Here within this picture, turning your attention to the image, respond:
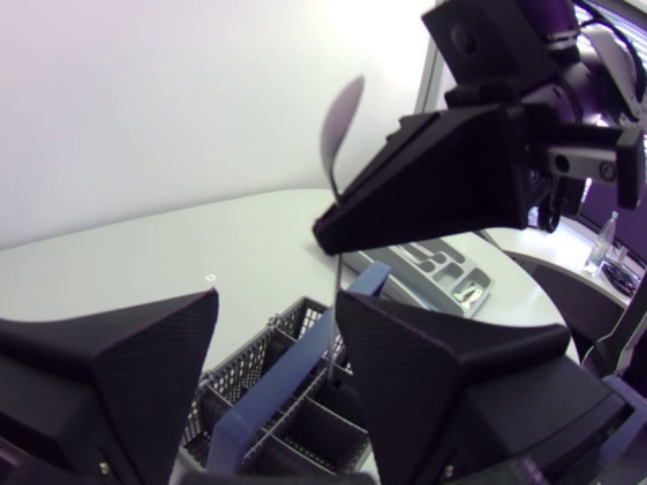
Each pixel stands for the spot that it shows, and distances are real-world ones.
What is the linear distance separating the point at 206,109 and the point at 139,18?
27.4cm

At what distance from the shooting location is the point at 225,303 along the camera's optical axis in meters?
0.469

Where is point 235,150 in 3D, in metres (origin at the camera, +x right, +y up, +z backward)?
(-0.226, 0.239, -0.742)

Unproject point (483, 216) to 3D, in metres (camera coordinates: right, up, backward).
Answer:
(0.064, 0.009, -0.110)

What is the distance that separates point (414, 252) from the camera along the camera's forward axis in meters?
0.735

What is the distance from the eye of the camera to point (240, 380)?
0.940ft

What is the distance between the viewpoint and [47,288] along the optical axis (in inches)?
13.86

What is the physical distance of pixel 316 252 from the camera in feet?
2.173

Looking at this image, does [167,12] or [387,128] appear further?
[387,128]

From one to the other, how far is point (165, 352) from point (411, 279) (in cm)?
59.1

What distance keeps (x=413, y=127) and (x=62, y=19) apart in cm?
60.9

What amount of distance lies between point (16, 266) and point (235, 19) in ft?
2.323

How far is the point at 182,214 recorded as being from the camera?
0.662 metres

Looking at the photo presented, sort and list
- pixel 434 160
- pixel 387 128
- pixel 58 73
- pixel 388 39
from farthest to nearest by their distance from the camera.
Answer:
pixel 387 128
pixel 388 39
pixel 58 73
pixel 434 160

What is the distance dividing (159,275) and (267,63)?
1.868ft

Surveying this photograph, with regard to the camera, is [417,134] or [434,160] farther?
[417,134]

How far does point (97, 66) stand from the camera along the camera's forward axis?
383 mm

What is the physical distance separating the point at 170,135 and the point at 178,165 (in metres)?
0.078

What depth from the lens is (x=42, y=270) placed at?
377 mm

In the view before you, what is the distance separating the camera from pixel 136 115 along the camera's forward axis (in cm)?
50.2

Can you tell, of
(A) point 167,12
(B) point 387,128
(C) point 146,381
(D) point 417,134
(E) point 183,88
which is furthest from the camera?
(B) point 387,128

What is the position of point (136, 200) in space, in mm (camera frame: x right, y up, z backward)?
(-424, 93, -599)

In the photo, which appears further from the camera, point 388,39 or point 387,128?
point 387,128
